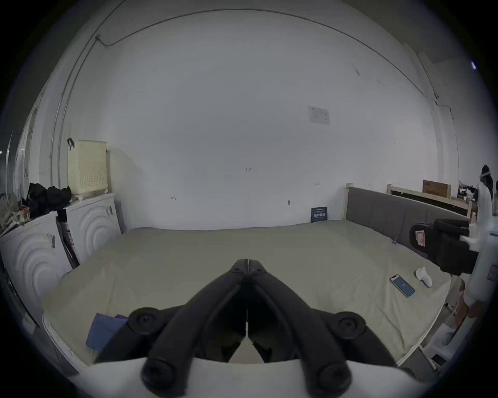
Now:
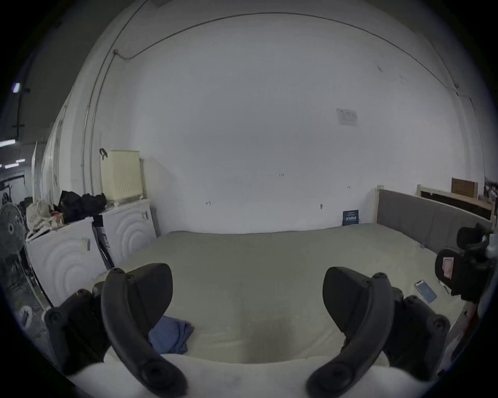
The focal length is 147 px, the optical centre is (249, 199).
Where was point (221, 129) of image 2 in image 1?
[190, 121]
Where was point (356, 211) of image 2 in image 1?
[325, 208]
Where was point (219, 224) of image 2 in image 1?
[184, 220]
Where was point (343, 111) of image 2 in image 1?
[315, 109]
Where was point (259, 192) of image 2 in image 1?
[226, 187]
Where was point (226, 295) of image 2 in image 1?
[190, 294]
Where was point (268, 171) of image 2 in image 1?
[235, 166]
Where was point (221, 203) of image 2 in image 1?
[187, 198]
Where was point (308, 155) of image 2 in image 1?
[277, 150]
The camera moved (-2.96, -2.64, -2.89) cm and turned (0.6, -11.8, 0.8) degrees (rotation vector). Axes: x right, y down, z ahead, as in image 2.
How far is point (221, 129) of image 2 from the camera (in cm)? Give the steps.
In image 1: (190, 121)
Lens distortion: too large to triangulate
Estimated depth ≈ 114.0 cm
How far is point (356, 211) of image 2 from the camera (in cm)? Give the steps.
In image 1: (325, 208)
Lens distortion: too large to triangulate
Estimated depth ≈ 112.9 cm
